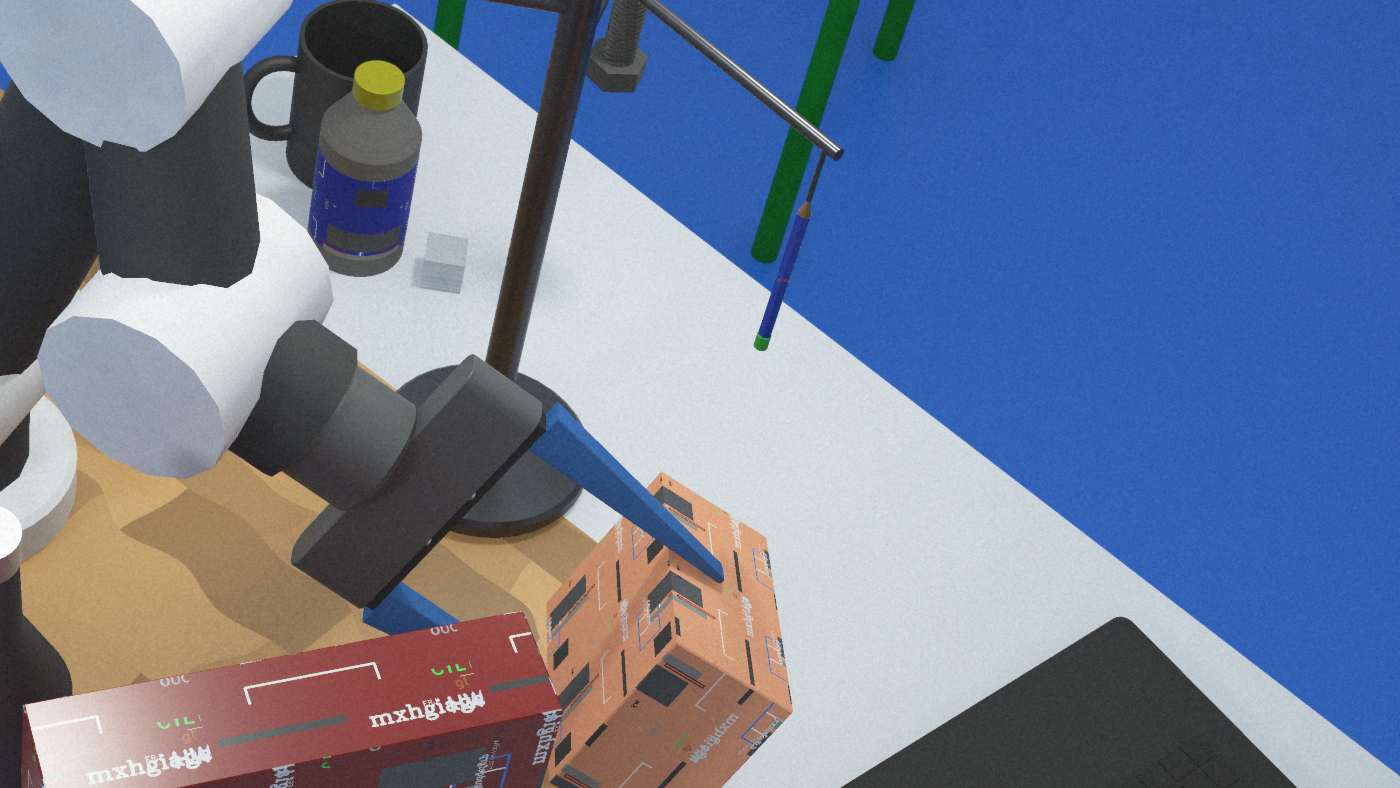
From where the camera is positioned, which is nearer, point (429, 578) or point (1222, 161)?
point (429, 578)

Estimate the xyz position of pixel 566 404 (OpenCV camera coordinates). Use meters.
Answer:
(-0.081, 0.006, 1.539)

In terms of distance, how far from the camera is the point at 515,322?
141.6cm

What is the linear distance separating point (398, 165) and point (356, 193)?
32 millimetres

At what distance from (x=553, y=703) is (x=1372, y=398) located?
177.4cm

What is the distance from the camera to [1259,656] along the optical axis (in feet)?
7.807

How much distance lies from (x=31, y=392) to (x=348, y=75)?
0.410 metres

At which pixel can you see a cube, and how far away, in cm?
[444,263], 158.1 cm

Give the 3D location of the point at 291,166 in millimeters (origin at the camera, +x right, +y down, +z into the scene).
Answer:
(-265, -148, 1642)

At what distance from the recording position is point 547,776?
1377 millimetres

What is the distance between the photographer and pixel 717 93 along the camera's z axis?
2754 mm

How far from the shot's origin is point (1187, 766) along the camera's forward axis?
145.5cm

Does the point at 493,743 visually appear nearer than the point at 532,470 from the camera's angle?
Yes

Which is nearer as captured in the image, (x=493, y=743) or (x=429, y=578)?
(x=493, y=743)

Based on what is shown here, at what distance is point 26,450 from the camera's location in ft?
4.573

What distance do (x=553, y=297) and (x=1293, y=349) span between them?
1277 mm

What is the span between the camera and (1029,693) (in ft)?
4.817

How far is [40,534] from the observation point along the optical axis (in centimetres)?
139.2

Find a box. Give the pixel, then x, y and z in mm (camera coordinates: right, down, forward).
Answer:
[666,655], at (-16, 123, 1186)
